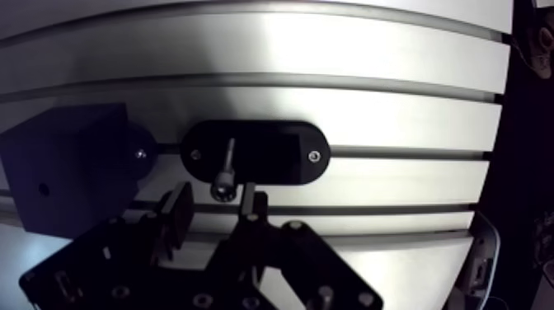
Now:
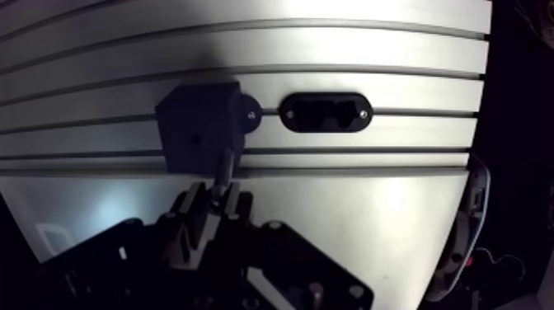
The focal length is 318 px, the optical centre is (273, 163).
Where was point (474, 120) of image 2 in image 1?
[485, 164]
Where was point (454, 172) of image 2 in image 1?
[452, 240]
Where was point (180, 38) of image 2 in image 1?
[56, 39]
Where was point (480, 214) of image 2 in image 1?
[482, 293]
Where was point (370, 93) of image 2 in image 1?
[327, 122]
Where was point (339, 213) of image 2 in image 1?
[280, 296]
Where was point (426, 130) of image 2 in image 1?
[415, 181]
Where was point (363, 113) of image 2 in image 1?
[313, 154]
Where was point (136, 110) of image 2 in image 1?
hidden
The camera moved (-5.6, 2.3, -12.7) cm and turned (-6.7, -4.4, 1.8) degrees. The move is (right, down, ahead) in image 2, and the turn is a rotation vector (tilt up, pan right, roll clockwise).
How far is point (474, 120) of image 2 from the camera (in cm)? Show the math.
Same point in image 1: (485, 164)
Lens distortion: too large to triangulate
Depth by eye ≈ 33.9 cm
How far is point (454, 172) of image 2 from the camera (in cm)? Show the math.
Same point in image 1: (452, 240)
Lens distortion: too large to triangulate
Depth by eye ≈ 36.6 cm
